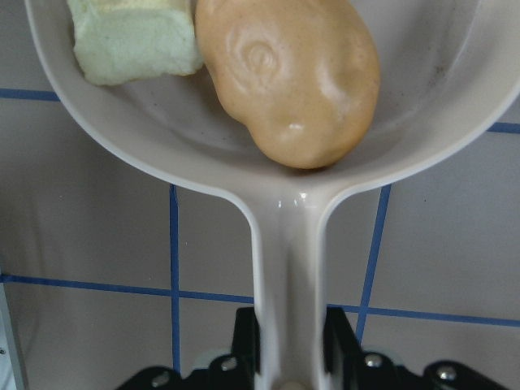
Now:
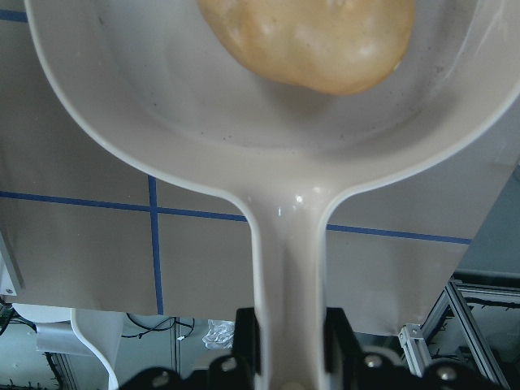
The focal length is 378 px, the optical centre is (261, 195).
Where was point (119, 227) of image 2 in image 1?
[137, 316]
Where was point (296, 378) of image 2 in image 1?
moved
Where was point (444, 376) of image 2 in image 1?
on the gripper
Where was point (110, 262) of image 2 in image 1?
[125, 358]
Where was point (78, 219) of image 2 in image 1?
[93, 307]
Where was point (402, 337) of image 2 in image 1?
out of view
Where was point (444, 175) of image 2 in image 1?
[501, 244]
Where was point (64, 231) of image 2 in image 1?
[78, 320]
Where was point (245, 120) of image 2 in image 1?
hidden
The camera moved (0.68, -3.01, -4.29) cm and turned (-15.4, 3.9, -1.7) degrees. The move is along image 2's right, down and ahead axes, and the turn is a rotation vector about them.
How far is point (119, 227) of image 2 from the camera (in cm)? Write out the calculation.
Same point in image 1: (137, 316)
Lens distortion: small
Corrected for the turn = (137, 316) rotated by (15.4, -3.9, 1.7) degrees = (112, 208)
Shift in y = 208 - 227 = -19 px
Pixels from centre = 208 - 195 = 13 px
Depth = (focal length × move down - pixels from centre × move ahead) / shift = (378 × (-3.01) - 13 × (-4.29)) / (-19) = (-1137.78 - (-55.77)) / (-19) = -1082.01 / (-19) = 56.9 cm
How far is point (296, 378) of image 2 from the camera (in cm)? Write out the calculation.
Same point in image 1: it moved, so can't triangulate
Depth ≈ 14.5 cm
